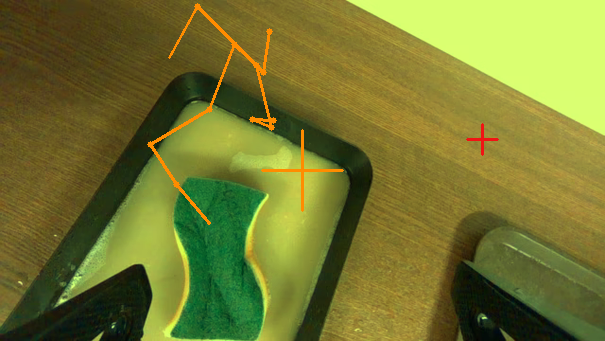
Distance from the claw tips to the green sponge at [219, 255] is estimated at 5.8 inches.
